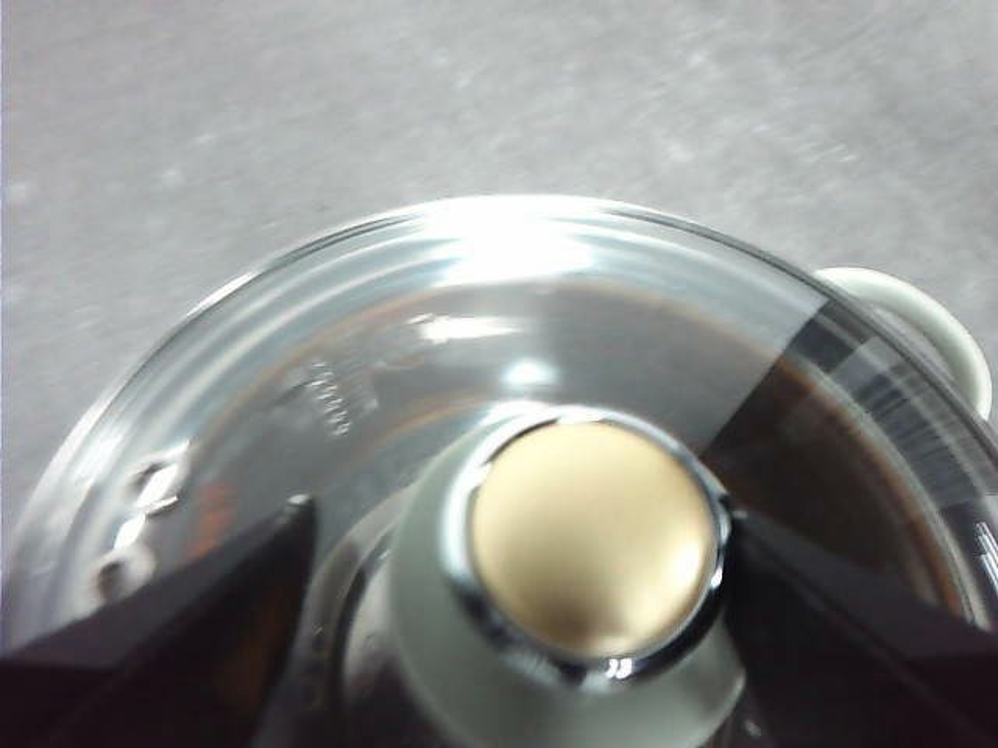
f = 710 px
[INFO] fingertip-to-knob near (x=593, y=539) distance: 1.0 inches
